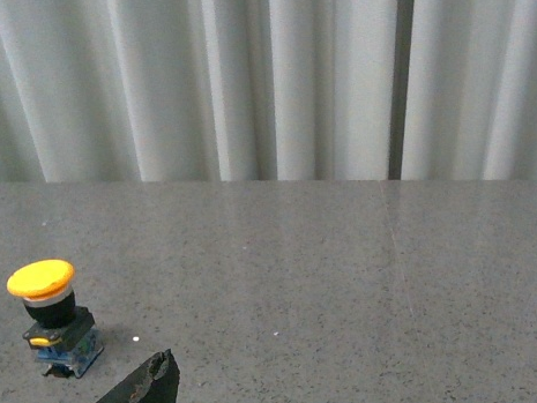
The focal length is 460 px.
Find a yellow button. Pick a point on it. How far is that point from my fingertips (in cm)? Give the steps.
Where the fingertips would meet: pixel (348, 362), depth ≈ 10.0 cm
Yellow button: pixel (40, 280), depth ≈ 29.1 cm
Forward = object depth - fingertip depth = 29.1 - 10.0 = 19.1 cm
Right of the fingertips ≈ -18.1 cm
Down from the fingertips ≈ -0.9 cm
Straight-line distance = √(forward² + right² + down²) = √(19.1² + (-18.1)² + (-0.9)²) = 26.3 cm
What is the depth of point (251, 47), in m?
0.611
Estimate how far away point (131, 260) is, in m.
0.465
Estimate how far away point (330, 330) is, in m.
0.365
